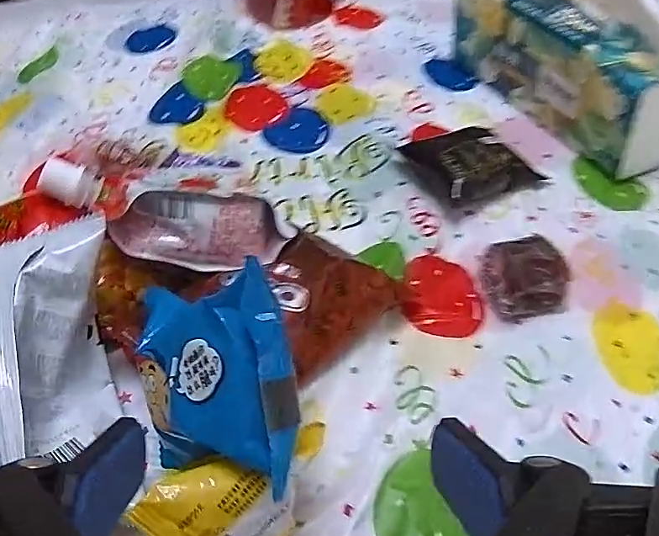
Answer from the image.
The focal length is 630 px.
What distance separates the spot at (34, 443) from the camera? around 19.8 centimeters
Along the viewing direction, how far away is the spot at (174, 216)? around 24.3 centimeters
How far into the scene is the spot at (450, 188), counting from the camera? around 31.2 centimeters
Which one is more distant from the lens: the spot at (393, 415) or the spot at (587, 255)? the spot at (587, 255)
